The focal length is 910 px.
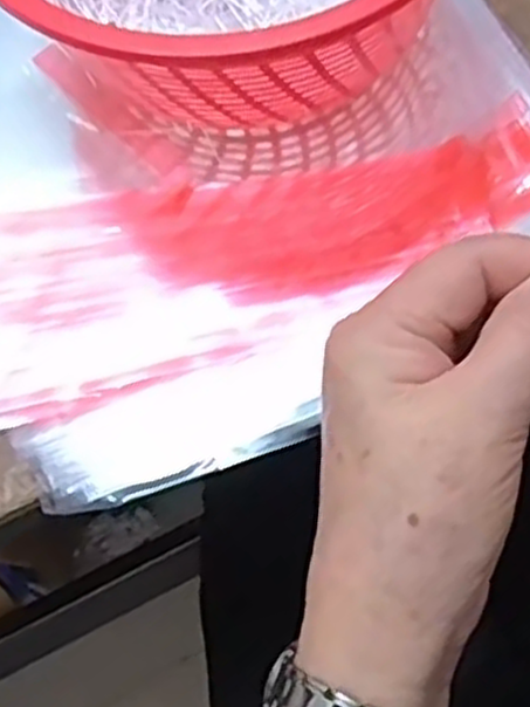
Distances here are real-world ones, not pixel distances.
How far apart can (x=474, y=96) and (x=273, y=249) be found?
0.330 ft

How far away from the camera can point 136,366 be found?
318 millimetres

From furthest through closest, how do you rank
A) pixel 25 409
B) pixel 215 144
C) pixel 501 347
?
pixel 215 144, pixel 25 409, pixel 501 347

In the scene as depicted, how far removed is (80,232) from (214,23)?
3.59 inches

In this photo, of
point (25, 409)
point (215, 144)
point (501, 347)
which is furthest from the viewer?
point (215, 144)

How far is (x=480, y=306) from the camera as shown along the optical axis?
0.247 m

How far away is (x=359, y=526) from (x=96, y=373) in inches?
5.11

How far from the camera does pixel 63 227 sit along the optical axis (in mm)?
343

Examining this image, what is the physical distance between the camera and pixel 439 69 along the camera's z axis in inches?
14.23

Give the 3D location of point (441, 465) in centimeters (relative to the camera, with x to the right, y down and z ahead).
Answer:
(4.4, 2.8, 22.2)

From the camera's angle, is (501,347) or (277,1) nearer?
(501,347)

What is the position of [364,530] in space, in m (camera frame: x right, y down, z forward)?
(0.025, 0.044, 0.223)

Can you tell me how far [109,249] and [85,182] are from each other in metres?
0.048

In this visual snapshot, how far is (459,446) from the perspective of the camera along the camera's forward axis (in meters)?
0.223

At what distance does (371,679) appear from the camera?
8.77 inches

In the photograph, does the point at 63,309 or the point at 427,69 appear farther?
the point at 427,69

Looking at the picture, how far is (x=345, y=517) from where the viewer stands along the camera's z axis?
9.02 inches

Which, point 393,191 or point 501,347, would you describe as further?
point 393,191

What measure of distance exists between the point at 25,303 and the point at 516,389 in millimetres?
181

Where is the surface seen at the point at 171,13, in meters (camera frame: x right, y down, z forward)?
(-0.034, -0.127, 0.346)

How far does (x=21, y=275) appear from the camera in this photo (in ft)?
1.094

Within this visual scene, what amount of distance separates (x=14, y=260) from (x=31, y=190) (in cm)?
4.7

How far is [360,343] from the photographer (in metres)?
0.240
